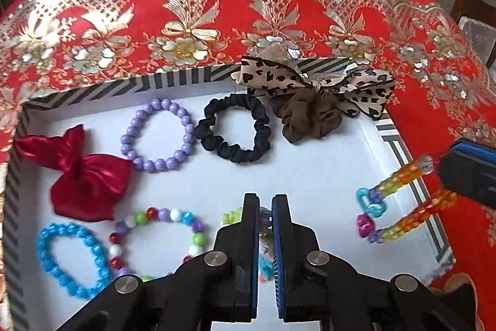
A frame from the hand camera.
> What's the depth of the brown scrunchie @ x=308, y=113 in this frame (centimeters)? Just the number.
24.9
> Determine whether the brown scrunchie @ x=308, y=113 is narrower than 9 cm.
yes
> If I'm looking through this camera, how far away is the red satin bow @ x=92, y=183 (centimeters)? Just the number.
18.1
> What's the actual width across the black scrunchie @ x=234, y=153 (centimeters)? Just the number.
6.3
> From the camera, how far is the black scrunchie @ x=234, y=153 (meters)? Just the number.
0.229
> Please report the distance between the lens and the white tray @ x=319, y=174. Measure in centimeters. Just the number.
24.2
